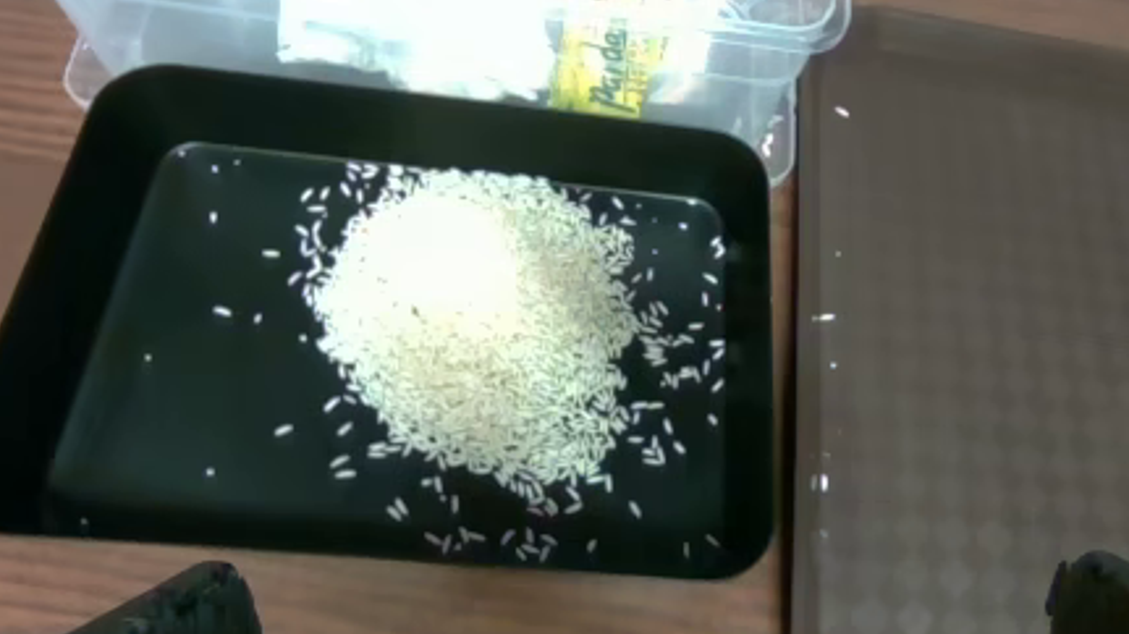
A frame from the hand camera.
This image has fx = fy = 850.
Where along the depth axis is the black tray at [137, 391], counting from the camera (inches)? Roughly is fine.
The depth is 13 in.

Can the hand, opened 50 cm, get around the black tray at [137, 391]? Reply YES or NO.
YES

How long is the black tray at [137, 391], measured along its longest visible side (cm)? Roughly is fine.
28 cm or so.

